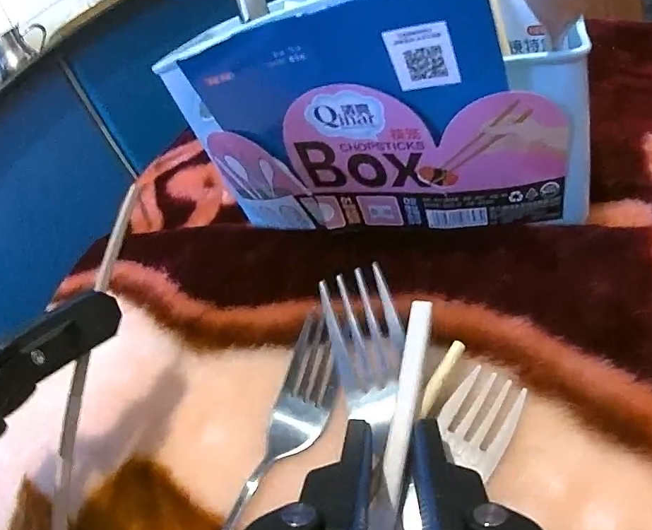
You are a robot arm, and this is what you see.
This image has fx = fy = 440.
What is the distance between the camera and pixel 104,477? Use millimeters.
164 millimeters.
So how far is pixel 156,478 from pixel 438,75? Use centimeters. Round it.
18 centimeters.
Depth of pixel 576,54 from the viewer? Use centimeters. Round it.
12 centimeters.
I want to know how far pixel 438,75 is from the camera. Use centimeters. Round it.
13 centimeters.
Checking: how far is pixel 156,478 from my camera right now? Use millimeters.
153 millimeters.
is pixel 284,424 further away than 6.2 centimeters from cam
Yes.
